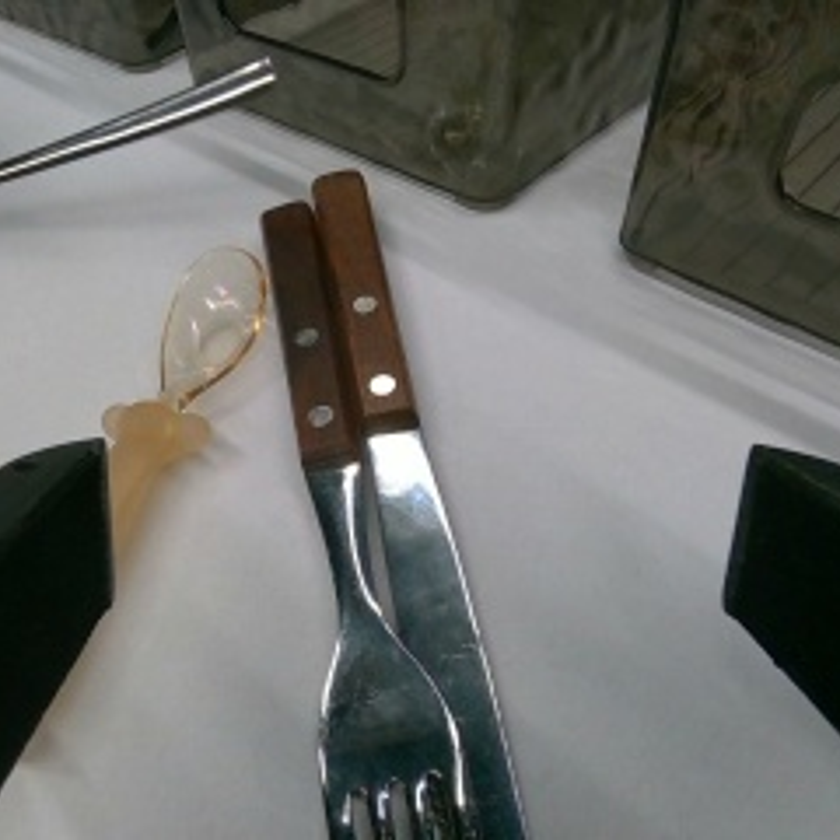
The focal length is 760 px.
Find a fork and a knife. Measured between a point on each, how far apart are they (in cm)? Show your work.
Fork: at (386, 729), depth: about 13.0 cm
Knife: at (432, 617), depth: about 14.3 cm
Gap across the image: about 1.8 cm
Depth gap = 14.3 - 13.0 = 1.3 cm
Distance = sqrt(gap across the image^2 + depth gap^2) = sqrt(1.8^2 + 1.3^2) = 2.2 cm
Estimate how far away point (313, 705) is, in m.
0.135
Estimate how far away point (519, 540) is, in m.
0.154
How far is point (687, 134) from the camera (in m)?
0.176
